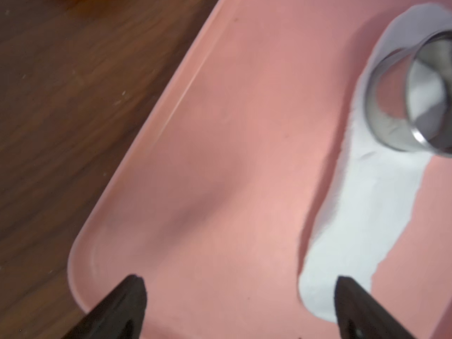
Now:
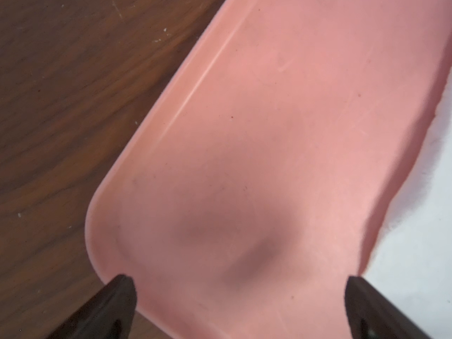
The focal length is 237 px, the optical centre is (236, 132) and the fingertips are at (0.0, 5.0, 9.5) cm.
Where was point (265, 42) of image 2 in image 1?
[210, 100]
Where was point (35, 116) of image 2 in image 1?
[7, 177]
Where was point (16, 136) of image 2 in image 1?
out of view
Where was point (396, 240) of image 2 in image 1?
[320, 247]
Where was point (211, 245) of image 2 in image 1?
[180, 268]
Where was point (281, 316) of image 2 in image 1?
[240, 315]
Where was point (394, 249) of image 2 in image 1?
[319, 254]
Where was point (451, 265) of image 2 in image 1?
[360, 257]
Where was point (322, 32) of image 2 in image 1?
[254, 89]
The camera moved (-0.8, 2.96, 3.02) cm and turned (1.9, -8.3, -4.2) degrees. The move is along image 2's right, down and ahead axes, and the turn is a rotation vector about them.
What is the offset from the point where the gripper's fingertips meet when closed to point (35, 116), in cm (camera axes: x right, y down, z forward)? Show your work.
In image 1: (7, 177)
Lens distortion: small
Without the rotation = (7, 177) rotated by (-1.9, 8.3, 4.2) degrees = (62, 166)
Disparity in y = 166 - 116 = 50 px
Pixels from centre = 166 - 132 = 34 px
Depth = (focal length × move down - pixels from centre × move ahead) / disparity = (237 × 2.96 - 34 × 3.02) / 50 = (701.52 - 102.68) / 50 = 598.84 / 50 = 12.0 cm
Right of the camera = (x - centre x) × depth / focal length = (35 - 236) × 12.0 / 237 = -10.2 cm
Down from the camera = (y - centre y) × depth / focal length = (116 - 132) × 12.0 / 237 = -0.8 cm
Offset = (right, down, depth) - fingertips = (-10.2, -0.8, 12.0) - (0.0, 5.0, 9.5) = (-10.2, -5.8, 2.5) cm
Between the fingers? no
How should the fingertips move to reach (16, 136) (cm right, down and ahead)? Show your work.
In image 1: out of view, so can't triangulate
Depth ≈ 12.8 cm
Right of the camera = (x - centre x) × depth / focal length = (16 - 236) × 12.8 / 237 = -11.9 cm
Down from the camera = (y - centre y) × depth / focal length = (136 - 132) × 12.8 / 237 = 0.2 cm
Offset = (right, down, depth) - fingertips = (-11.9, 0.2, 12.8) - (0.0, 5.0, 9.5) = (-11.9, -4.8, 3.3) cm
Between the fingers? no
